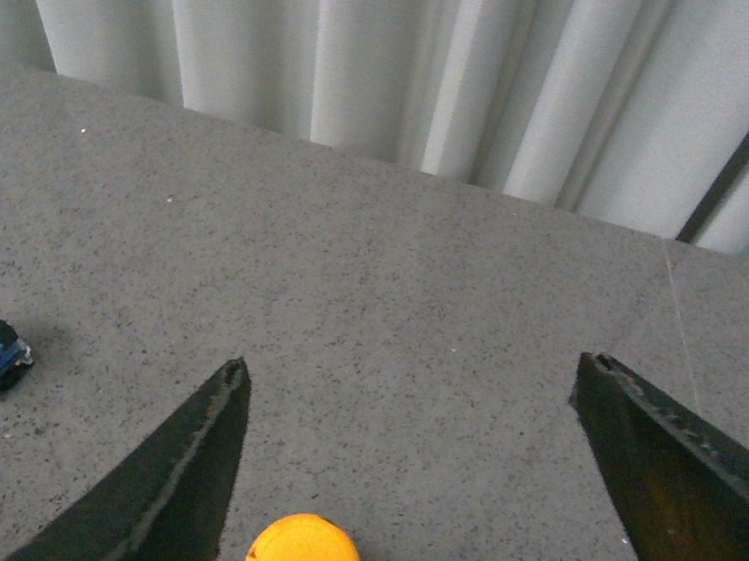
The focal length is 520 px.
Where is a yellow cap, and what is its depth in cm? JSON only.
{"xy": [302, 540], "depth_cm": 17.1}
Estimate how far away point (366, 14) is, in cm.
44.2
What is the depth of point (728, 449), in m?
0.07
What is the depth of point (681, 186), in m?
0.44
